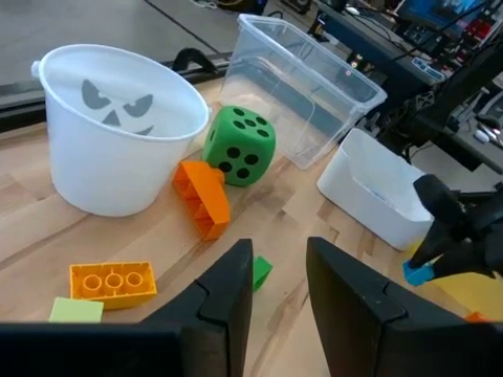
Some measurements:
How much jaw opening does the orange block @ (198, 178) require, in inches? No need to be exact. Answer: 2 in
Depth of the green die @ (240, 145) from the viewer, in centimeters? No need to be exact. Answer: 42 cm
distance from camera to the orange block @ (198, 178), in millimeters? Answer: 394 mm
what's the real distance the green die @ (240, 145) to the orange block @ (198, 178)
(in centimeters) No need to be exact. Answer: 7 cm
